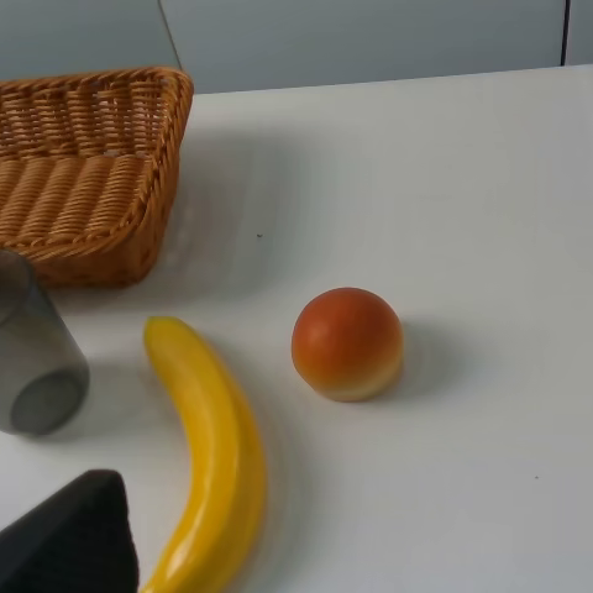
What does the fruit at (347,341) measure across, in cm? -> 6.4
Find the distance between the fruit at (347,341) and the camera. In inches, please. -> 16.3
